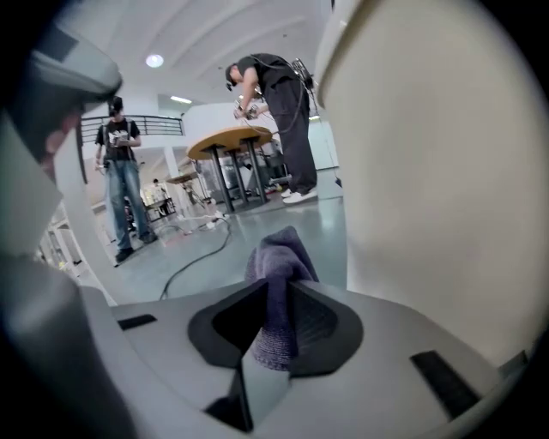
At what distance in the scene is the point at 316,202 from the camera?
101.0cm

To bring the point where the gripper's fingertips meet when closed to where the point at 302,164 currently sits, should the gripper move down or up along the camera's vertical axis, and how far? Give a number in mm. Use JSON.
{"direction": "up", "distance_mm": 469}

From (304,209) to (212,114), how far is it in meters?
4.573

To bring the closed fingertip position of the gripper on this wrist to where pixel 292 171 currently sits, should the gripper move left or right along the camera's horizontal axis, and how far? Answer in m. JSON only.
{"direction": "right", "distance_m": 0.148}

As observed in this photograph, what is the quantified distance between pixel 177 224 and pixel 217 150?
1.277 m

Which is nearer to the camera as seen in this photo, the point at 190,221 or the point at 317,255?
the point at 317,255

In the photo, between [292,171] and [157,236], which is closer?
[292,171]

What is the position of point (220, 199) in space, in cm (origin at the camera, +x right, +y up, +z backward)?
(-109.7, 32.7, -244.9)

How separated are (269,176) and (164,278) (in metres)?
1.857

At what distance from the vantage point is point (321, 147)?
15.568 feet

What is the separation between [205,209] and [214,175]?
0.676 m

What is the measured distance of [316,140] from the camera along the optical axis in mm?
4682

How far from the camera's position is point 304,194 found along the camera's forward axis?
3.700 feet

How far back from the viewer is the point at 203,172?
237.2cm

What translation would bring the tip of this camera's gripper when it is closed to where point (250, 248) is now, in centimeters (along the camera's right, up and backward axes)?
(-10.7, -9.9, -48.5)

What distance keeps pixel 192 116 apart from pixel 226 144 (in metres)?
4.477

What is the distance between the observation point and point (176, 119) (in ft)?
12.205

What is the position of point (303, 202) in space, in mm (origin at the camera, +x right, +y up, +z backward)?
(242, 114, -1109)

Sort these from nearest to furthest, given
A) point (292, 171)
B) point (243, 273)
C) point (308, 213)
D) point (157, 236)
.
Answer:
1. point (243, 273)
2. point (308, 213)
3. point (292, 171)
4. point (157, 236)

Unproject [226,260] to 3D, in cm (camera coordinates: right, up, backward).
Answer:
(-21.5, -19.7, -53.9)

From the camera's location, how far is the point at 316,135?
15.115 feet

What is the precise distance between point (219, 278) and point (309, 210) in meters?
0.687

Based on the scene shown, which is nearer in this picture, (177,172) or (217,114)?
(217,114)

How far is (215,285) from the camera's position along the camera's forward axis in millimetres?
400

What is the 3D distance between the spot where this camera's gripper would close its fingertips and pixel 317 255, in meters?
0.377

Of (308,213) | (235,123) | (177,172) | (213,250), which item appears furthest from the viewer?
(177,172)

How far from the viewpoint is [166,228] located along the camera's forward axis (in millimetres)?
1673
